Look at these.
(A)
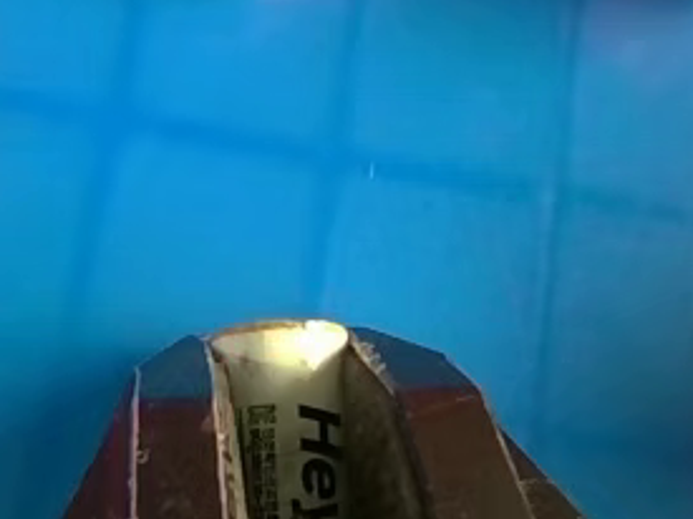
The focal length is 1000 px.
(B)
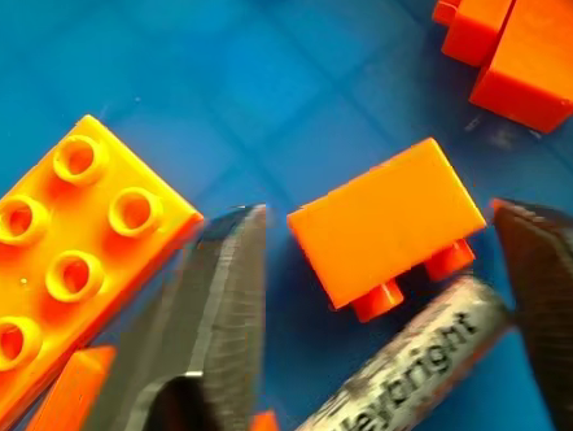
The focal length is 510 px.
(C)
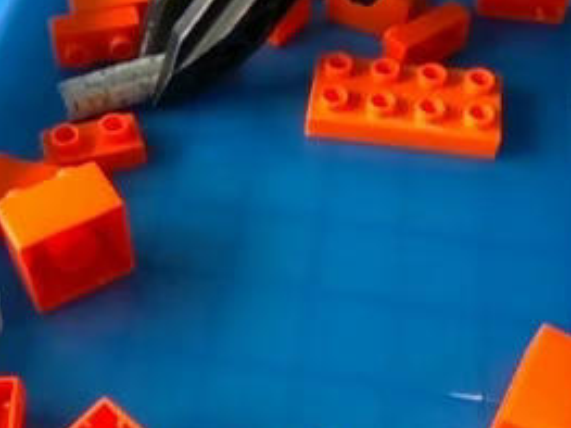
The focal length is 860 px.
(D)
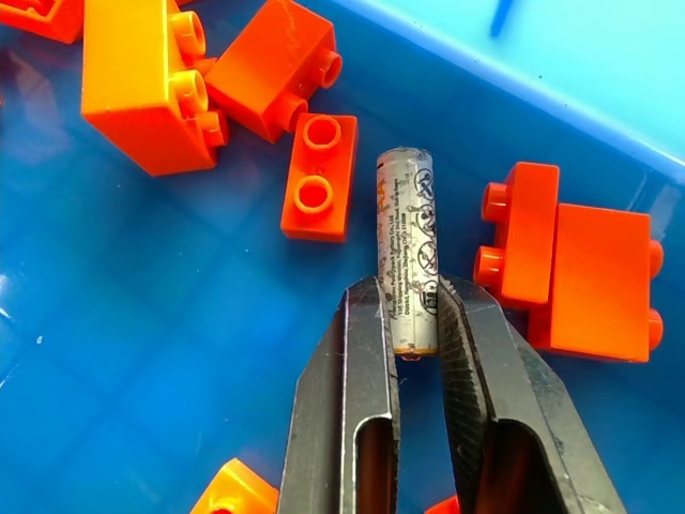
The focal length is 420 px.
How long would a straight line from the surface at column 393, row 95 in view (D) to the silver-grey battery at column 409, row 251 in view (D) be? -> It comes to 53 mm.
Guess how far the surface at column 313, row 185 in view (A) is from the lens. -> Somewhere near 118 mm.
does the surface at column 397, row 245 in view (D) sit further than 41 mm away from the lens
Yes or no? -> yes
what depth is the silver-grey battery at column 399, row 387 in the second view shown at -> Maybe 90 mm.
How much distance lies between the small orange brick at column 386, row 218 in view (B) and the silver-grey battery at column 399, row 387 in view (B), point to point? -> Around 30 mm.
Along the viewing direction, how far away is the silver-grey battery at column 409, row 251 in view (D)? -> It's about 96 mm away.
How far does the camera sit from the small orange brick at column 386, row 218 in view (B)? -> Its depth is about 95 mm.
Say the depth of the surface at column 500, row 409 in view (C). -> It's 206 mm away.
